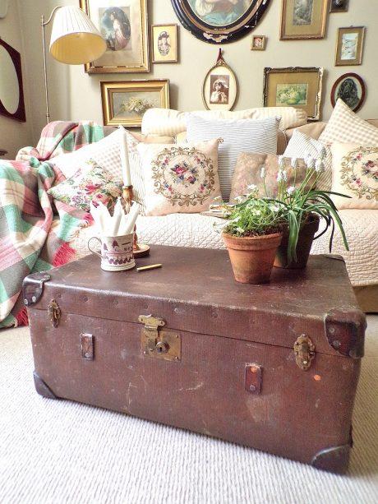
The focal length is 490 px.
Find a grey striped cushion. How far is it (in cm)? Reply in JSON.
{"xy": [234, 141], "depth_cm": 258.2}
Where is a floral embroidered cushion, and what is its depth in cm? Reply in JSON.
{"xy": [180, 177], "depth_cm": 239.5}
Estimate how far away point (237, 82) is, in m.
3.181
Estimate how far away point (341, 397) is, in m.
1.402
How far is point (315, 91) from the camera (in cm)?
312.1
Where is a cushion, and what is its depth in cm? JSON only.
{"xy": [181, 118], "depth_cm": 285.3}
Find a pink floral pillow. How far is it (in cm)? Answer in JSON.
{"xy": [88, 188], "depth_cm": 237.8}
